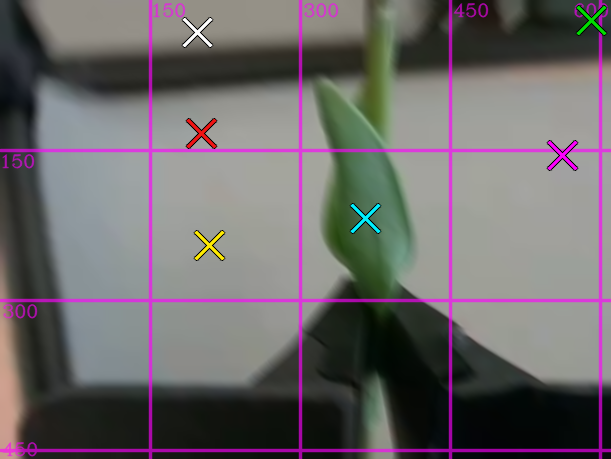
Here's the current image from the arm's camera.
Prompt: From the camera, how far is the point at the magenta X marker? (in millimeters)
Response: 314 millimeters

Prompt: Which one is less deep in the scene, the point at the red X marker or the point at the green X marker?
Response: the point at the red X marker

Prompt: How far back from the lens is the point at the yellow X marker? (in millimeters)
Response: 239 millimeters

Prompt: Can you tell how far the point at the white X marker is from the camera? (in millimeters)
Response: 265 millimeters

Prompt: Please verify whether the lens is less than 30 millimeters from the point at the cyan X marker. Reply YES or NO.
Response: NO

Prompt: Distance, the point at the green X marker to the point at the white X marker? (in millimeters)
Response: 318 millimeters

